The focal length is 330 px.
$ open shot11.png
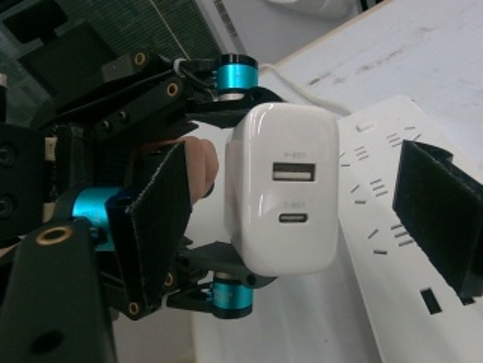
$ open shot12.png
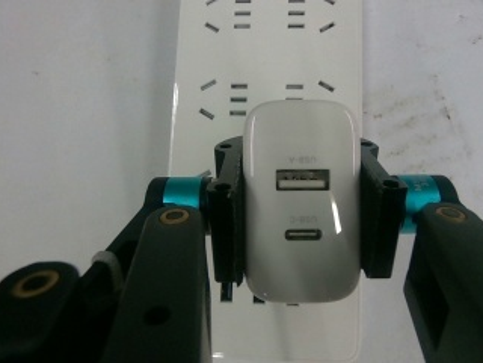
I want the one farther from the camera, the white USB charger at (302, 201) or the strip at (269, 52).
the strip
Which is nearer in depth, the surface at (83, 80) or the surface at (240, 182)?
the surface at (240, 182)
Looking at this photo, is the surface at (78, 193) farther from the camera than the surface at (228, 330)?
yes
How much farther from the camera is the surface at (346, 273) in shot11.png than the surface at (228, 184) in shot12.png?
122 millimetres
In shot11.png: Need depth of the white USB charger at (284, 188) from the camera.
82 millimetres
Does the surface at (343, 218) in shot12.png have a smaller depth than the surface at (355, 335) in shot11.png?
yes
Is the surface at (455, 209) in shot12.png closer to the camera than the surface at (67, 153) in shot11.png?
yes
